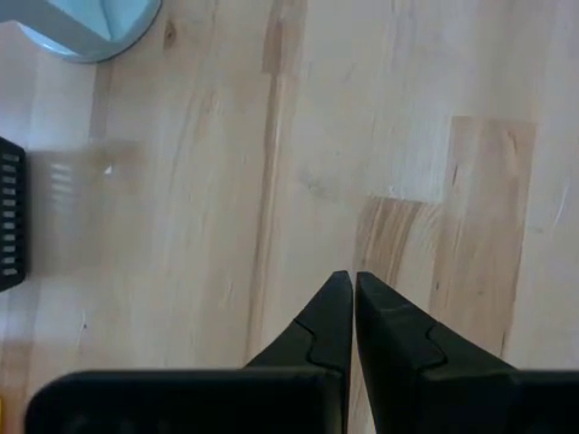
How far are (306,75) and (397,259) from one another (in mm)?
117

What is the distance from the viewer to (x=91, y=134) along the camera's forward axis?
25.5 cm

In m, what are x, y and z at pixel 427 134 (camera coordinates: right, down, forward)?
(0.076, -0.046, 0.211)

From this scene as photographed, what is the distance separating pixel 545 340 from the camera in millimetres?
195

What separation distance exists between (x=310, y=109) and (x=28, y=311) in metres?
0.221

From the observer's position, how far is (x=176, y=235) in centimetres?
24.0

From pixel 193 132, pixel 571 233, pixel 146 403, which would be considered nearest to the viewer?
pixel 146 403

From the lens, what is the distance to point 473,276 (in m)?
0.203

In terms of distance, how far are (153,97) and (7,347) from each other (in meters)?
0.187

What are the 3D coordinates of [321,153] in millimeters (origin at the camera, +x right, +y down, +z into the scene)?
(19, -36, 223)

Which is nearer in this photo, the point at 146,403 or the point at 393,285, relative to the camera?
the point at 146,403

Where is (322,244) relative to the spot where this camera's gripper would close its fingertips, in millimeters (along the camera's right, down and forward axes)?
(1, -5, 113)

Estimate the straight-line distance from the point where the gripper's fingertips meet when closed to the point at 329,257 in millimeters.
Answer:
112

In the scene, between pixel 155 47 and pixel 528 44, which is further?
pixel 155 47

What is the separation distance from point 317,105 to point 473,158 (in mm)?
91

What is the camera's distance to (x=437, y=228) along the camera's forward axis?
0.683 ft

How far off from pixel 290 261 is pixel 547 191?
14.4cm

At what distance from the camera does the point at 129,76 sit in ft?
0.821

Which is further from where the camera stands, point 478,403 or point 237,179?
point 237,179

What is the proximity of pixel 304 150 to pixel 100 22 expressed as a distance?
0.140 m

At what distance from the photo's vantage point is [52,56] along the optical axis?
0.262 m

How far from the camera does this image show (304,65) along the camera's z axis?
227 mm

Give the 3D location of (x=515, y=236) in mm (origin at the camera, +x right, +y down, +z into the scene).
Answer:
(121, 11, 199)

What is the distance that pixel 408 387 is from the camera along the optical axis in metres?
0.060

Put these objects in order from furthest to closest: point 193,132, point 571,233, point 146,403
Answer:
point 193,132 → point 571,233 → point 146,403

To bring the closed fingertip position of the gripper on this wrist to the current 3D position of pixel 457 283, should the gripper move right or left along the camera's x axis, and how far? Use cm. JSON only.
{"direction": "right", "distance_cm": 7.3}

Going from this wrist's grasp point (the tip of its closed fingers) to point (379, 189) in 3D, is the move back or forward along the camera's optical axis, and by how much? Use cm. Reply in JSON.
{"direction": "forward", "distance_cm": 10.7}
